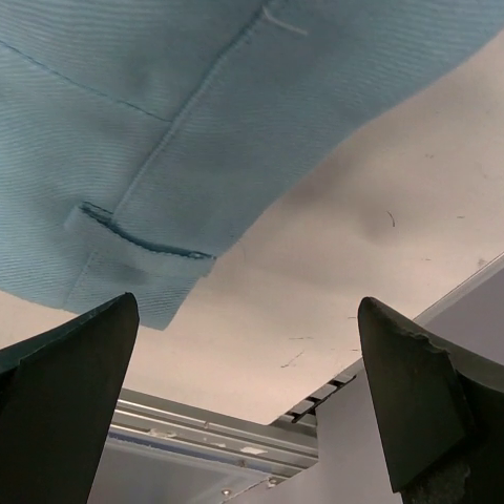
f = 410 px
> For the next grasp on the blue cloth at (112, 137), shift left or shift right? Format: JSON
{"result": "left"}
